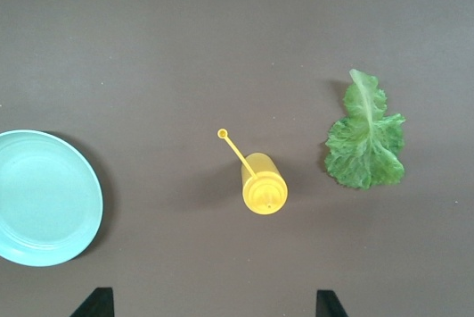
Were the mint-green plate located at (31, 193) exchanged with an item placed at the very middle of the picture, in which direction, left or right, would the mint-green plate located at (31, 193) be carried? right
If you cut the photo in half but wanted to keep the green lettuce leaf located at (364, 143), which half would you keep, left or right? right
